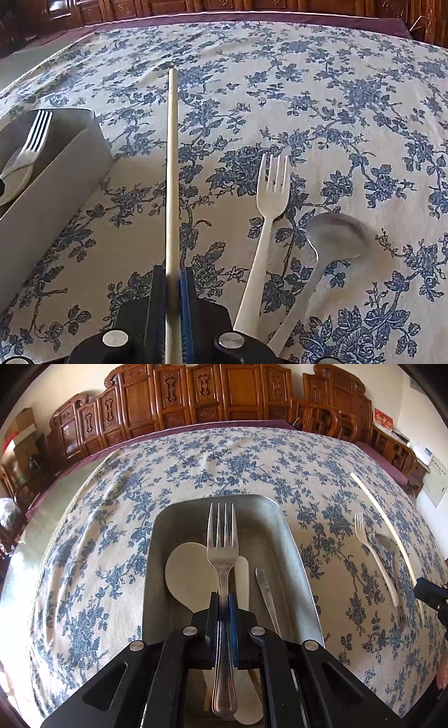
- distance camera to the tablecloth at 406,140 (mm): 279
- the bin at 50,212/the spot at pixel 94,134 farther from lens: spot at pixel 94,134
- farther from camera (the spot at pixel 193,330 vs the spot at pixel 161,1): spot at pixel 161,1
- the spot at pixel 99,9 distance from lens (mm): 1378
